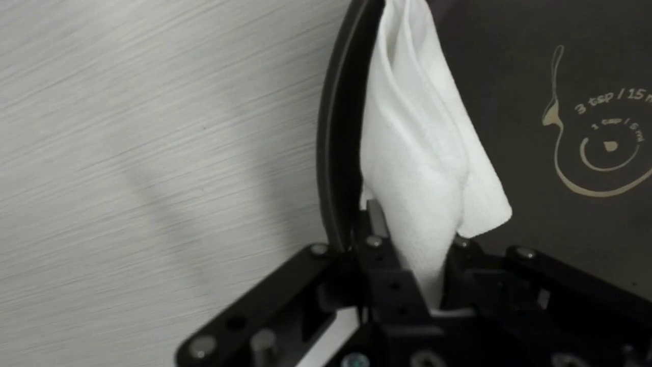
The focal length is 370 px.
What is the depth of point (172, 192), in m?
0.26
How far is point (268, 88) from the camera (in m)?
0.22
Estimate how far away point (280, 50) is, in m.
0.21
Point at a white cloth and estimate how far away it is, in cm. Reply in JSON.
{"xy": [423, 148], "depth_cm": 13.3}
